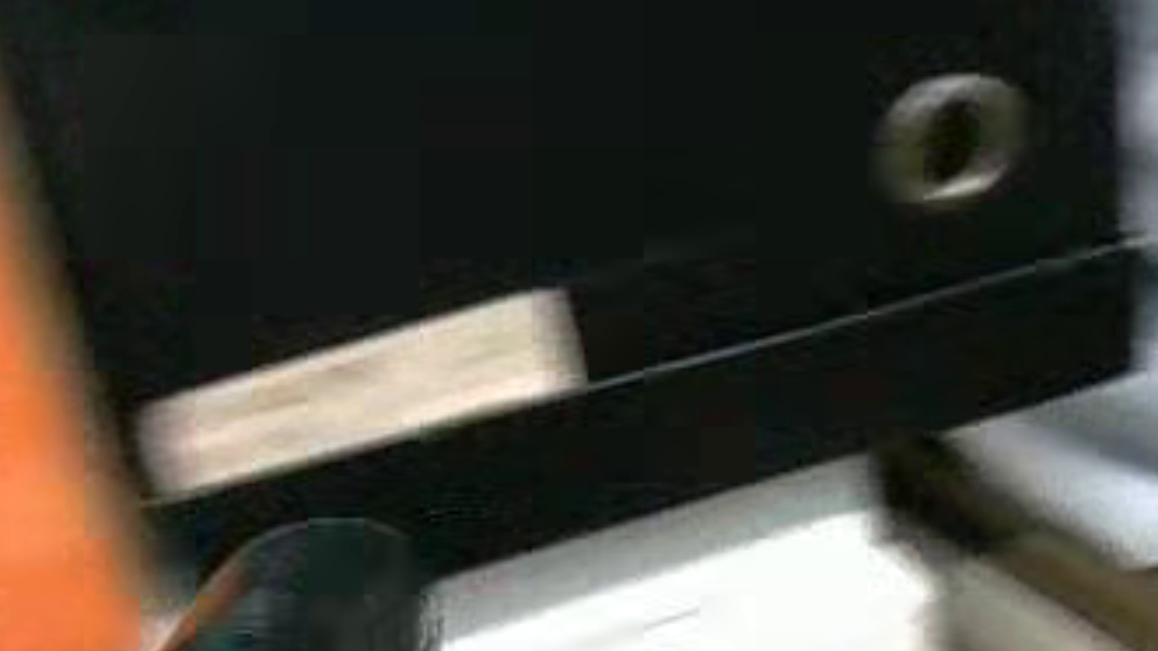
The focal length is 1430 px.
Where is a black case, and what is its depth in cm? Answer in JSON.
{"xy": [330, 110], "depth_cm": 22.9}
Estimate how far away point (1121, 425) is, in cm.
37.1
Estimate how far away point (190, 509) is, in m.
0.247
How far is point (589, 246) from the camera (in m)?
0.254
